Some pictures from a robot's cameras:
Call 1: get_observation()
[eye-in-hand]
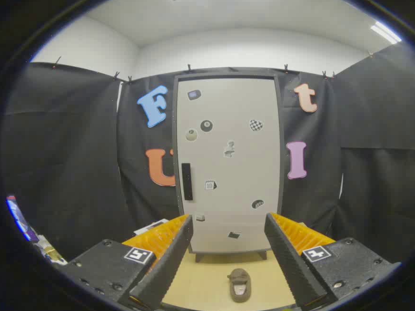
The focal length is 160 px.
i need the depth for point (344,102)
In camera coordinates, point (344,102) has a depth of 838 mm.
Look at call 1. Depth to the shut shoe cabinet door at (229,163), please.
The range from the camera to the shut shoe cabinet door at (229,163) is 525 mm.
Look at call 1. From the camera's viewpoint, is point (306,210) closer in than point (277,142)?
No
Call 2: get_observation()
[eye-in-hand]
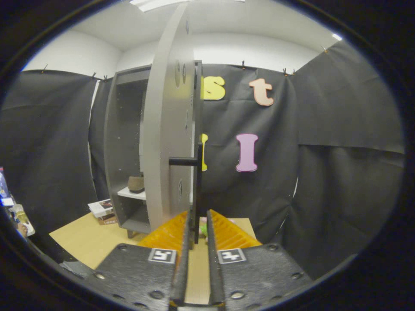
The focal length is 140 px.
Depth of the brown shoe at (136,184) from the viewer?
From the lens, the brown shoe at (136,184) is about 546 mm away.
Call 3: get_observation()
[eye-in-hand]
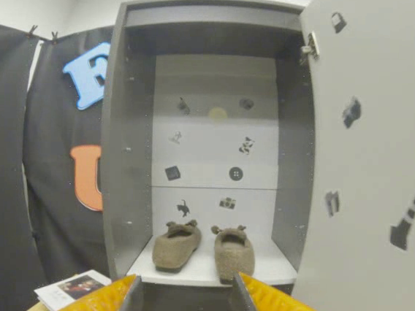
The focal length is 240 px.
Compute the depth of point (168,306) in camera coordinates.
From the look of it, point (168,306) is 519 mm from the camera.
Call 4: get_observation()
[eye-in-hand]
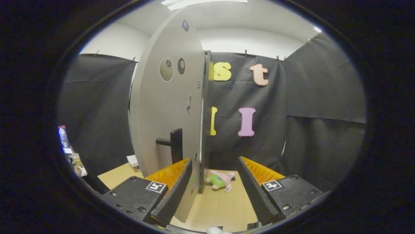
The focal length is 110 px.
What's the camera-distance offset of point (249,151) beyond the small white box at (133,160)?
Depth-wise, point (249,151) exceeds the small white box at (133,160) by 345 mm.
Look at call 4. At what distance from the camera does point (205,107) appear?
The z-distance from the camera to point (205,107) is 480 mm.
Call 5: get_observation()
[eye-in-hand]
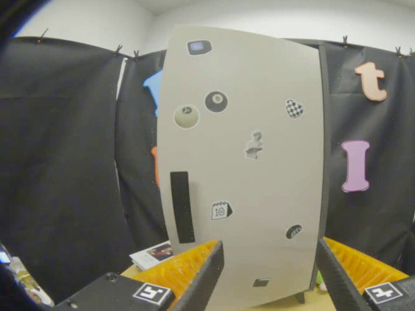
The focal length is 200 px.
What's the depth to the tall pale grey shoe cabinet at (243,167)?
The tall pale grey shoe cabinet at (243,167) has a depth from the camera of 388 mm.
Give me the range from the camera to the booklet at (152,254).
The booklet at (152,254) sits 804 mm from the camera.
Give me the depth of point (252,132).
The distance from the camera to point (252,132) comes out to 388 mm.
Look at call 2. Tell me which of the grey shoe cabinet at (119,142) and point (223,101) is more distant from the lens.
Between the grey shoe cabinet at (119,142) and point (223,101), the more distant from the lens is point (223,101).
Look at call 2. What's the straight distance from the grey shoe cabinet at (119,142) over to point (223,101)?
A string stretched from the grey shoe cabinet at (119,142) to point (223,101) would measure 795 mm.
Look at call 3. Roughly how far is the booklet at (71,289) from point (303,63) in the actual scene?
Going straight from the booklet at (71,289) to point (303,63) covers 944 mm.
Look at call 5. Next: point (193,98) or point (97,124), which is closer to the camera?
Out of point (193,98) and point (97,124), closest to the camera is point (193,98).
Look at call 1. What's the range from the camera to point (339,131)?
Point (339,131) sits 941 mm from the camera.
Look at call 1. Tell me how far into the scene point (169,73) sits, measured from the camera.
The estimated depth of point (169,73) from the camera is 1126 mm.
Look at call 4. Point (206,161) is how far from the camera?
The distance between the lens and point (206,161) is 610 mm.
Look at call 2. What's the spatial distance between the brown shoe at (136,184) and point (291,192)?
Going straight from the brown shoe at (136,184) to point (291,192) covers 1172 mm.
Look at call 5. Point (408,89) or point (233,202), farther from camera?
Of point (408,89) and point (233,202), the one farther from the camera is point (408,89).
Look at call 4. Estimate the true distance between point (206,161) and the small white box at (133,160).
Straight-line distance, point (206,161) to the small white box at (133,160): 675 mm.
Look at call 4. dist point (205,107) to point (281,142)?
The distance from point (205,107) to point (281,142) is 979 mm.
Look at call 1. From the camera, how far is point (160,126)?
Point (160,126) has a depth from the camera of 1132 mm.
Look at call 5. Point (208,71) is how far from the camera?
Point (208,71) is at a depth of 360 mm.
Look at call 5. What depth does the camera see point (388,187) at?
The photo places point (388,187) at a depth of 797 mm.
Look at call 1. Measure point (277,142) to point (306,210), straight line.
Point (277,142) and point (306,210) are 982 mm apart.
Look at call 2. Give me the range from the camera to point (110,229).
Point (110,229) appears at a camera distance of 599 mm.
